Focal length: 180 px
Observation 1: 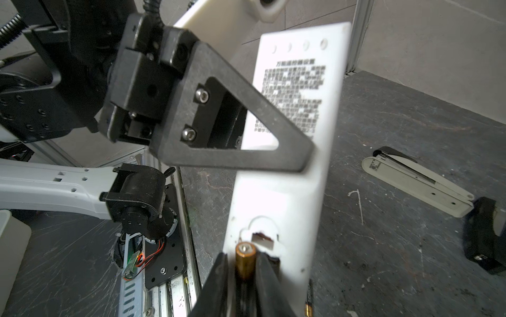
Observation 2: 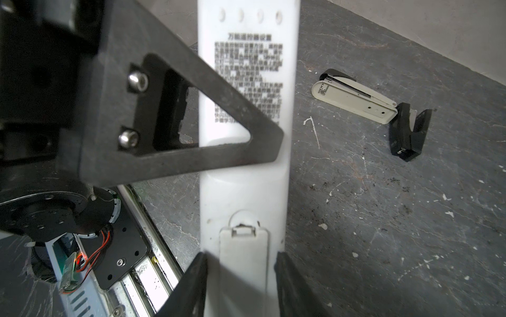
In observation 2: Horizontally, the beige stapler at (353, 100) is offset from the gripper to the right.
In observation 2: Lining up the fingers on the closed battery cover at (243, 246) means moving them 0.002m right and 0.015m up.
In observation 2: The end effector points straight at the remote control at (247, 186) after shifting 0.003m right and 0.040m up.
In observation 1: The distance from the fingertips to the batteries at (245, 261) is 0.012m.
